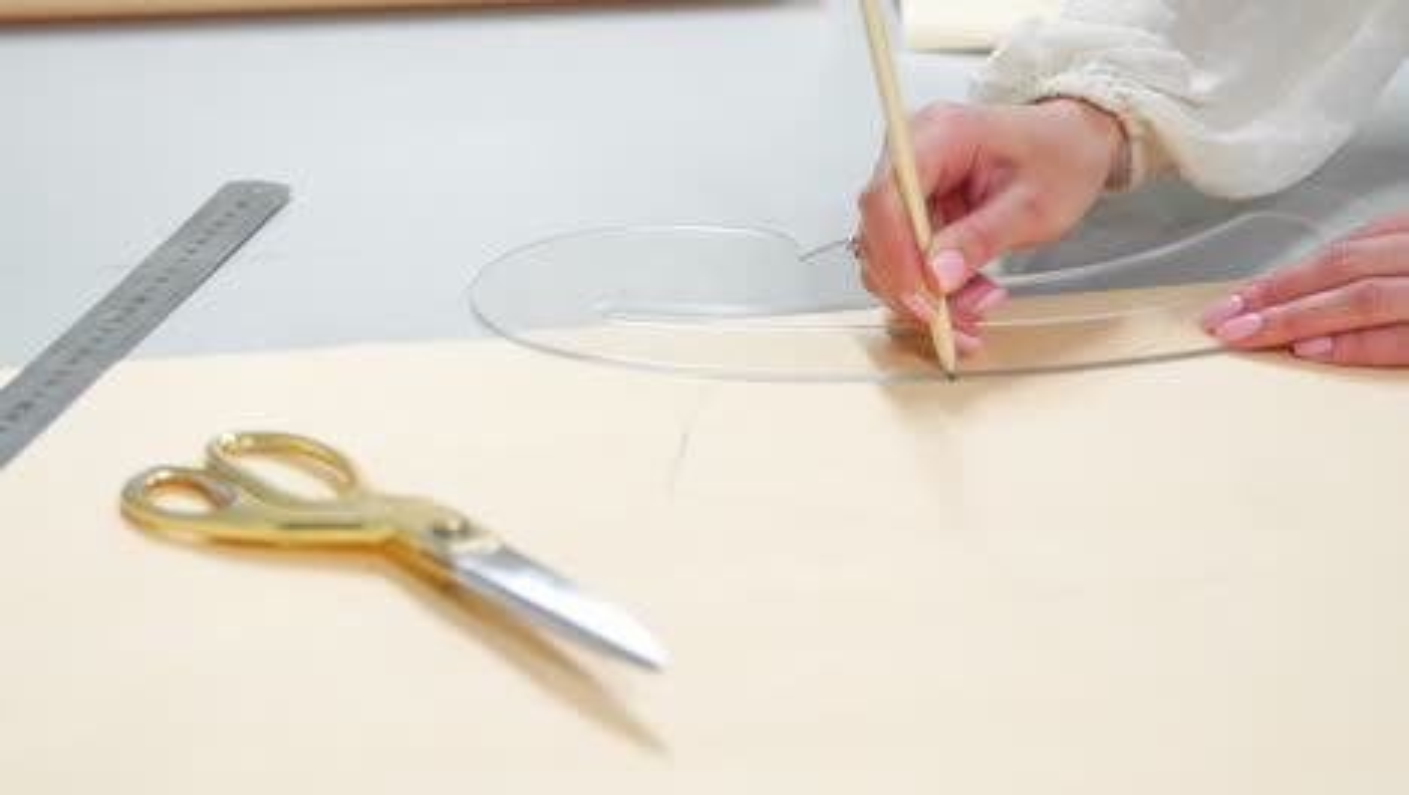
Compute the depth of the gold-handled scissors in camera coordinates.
29.8 in
